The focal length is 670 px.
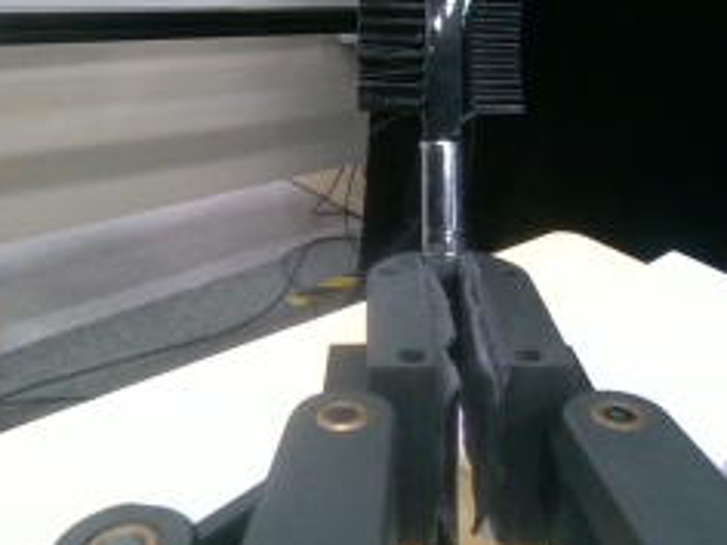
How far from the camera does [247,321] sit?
5.349ft

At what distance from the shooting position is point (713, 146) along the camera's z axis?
1.073 meters

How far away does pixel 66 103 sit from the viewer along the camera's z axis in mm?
1281

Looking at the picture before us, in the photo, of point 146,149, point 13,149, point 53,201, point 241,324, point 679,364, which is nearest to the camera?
point 679,364

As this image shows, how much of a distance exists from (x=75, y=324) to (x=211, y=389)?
1.290 metres

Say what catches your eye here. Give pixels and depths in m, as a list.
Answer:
- brow comb brush (442, 29): 0.117 m

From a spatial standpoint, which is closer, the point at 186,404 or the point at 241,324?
the point at 186,404

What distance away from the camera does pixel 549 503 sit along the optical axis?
0.079m

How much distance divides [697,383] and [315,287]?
56.98 inches

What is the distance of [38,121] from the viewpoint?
1260mm

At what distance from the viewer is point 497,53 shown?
121 mm

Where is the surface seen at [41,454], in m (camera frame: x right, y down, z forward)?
(-0.153, 0.087, 0.322)

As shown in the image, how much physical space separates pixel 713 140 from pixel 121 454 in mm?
1059

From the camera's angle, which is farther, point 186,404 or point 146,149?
point 146,149

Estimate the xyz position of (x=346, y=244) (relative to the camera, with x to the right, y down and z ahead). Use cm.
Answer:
(-5.1, -8.4, 203.9)

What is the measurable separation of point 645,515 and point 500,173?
1404mm

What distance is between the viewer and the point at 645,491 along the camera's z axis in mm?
60

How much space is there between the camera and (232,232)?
188.8 cm
